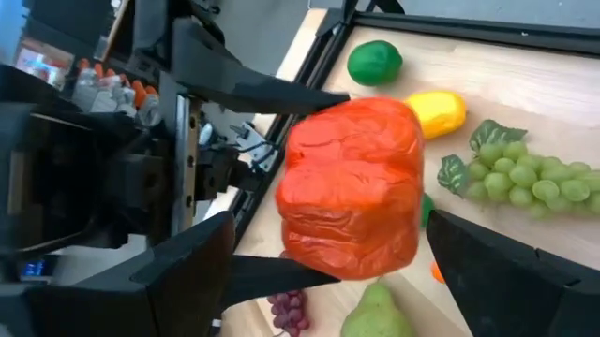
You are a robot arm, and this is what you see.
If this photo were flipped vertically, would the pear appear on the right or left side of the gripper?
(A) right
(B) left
(A)
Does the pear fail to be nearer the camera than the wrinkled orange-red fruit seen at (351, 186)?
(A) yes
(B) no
(A)
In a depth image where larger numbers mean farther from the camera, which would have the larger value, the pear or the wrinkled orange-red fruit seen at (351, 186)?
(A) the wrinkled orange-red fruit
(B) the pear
(B)
